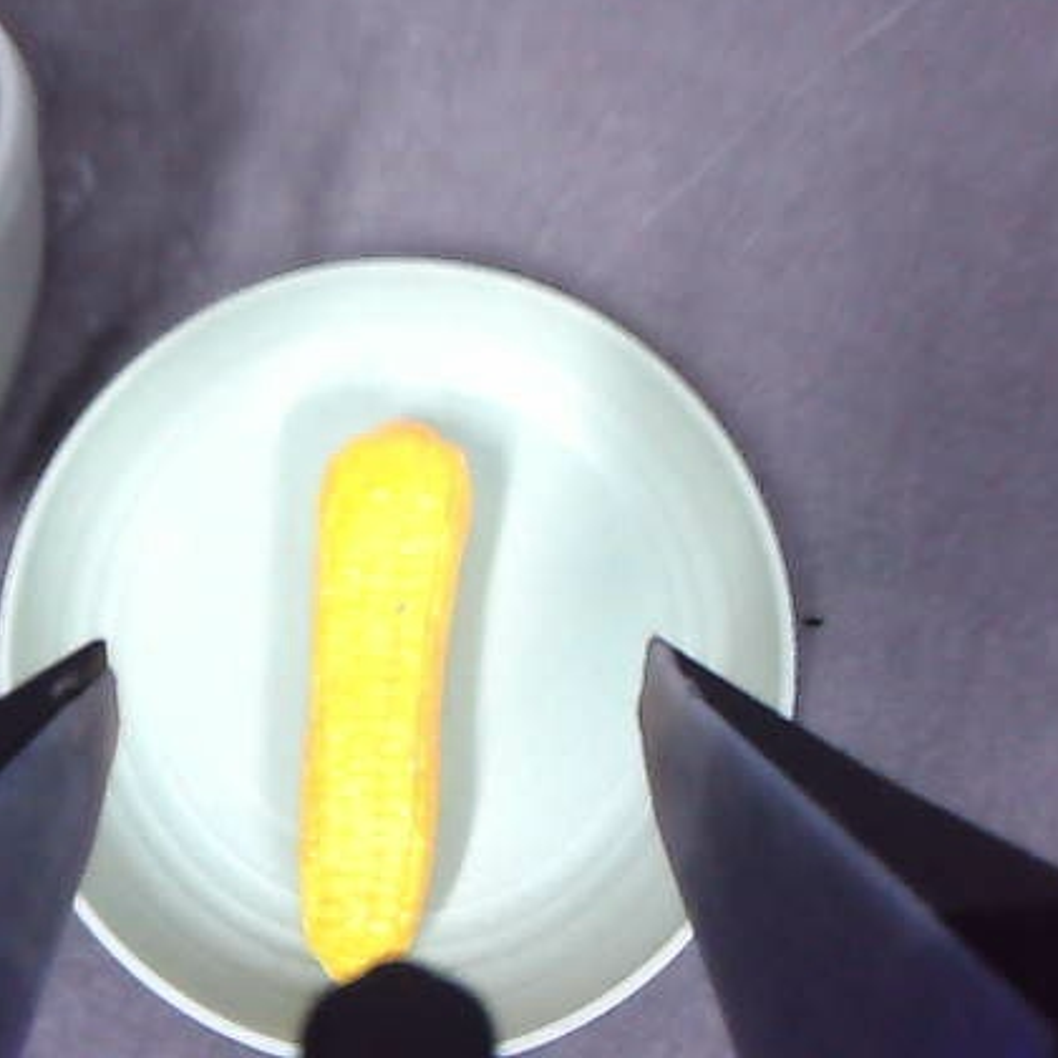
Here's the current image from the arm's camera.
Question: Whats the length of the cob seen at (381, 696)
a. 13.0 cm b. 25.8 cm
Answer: a

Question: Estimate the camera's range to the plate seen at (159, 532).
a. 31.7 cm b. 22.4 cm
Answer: a

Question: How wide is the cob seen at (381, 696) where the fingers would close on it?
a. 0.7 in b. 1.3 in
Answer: b

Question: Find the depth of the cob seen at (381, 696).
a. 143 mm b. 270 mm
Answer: b

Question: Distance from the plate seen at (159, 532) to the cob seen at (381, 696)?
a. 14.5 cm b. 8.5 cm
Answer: b

